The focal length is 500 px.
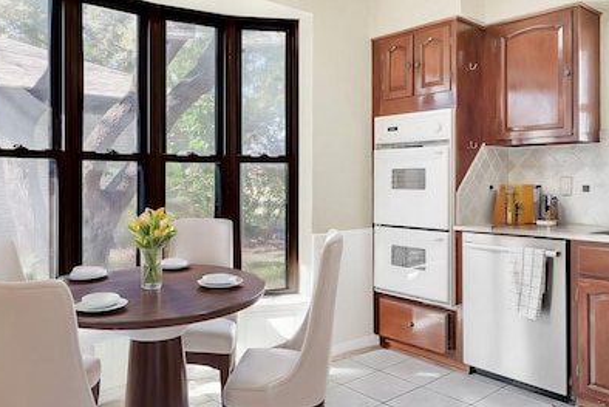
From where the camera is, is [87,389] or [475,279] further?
[475,279]

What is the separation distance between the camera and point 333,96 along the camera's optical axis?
11.7 feet

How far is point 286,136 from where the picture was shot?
3.62m

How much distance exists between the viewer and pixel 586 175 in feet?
10.6

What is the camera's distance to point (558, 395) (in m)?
2.79

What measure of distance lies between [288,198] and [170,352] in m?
1.88

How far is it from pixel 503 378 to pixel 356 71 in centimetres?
233

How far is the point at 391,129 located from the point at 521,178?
1.02 metres

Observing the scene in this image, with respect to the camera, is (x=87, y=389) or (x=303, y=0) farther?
(x=303, y=0)

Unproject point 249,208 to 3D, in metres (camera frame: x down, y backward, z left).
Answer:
(0.03, -3.55, 0.38)

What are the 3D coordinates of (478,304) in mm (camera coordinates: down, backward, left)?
(636, -3125, -1107)

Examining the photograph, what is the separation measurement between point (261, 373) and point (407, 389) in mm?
1450

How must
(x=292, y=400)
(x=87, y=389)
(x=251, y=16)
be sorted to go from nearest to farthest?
(x=87, y=389) → (x=292, y=400) → (x=251, y=16)

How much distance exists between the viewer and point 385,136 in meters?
3.66

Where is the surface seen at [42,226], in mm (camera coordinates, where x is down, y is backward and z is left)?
(127, -2844, 1456)

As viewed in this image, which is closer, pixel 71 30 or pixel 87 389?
pixel 87 389

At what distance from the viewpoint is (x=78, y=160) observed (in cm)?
293

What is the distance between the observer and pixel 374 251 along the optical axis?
3751 millimetres

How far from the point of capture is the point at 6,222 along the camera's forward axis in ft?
8.77

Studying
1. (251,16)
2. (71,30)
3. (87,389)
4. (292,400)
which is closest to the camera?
(87,389)

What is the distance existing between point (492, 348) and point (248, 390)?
1877 millimetres

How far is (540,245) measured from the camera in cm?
282

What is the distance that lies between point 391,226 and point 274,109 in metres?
1.21
